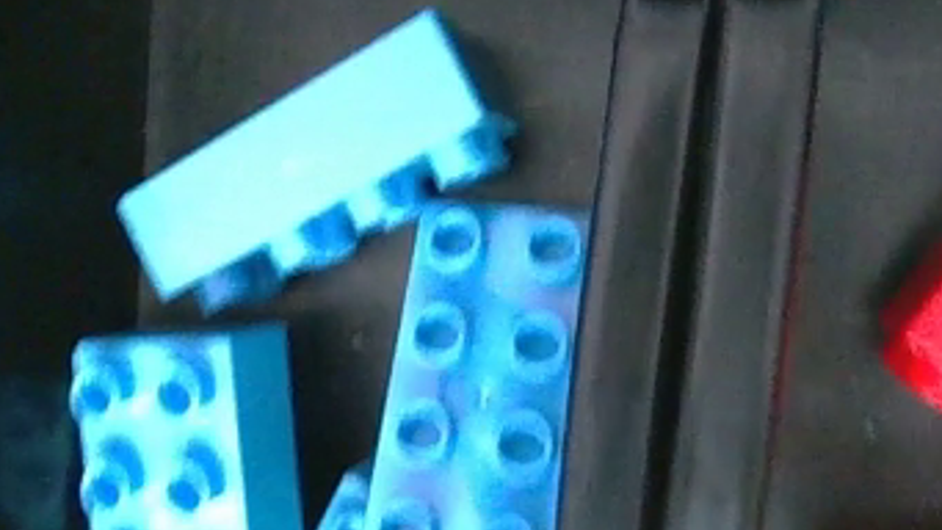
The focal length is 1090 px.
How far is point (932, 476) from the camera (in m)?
0.18
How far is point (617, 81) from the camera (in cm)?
11.6
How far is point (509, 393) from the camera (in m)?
0.17
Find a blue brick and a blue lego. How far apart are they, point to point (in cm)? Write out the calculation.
Blue brick: pixel (189, 429), depth: about 17.7 cm
Blue lego: pixel (346, 153), depth: about 17.2 cm
Gap across the image: about 5.1 cm
Depth gap = 17.7 - 17.2 = 0.5 cm
Total distance = sqrt(gap across the image^2 + depth gap^2) = sqrt(5.1^2 + 0.5^2) = 5.1 cm
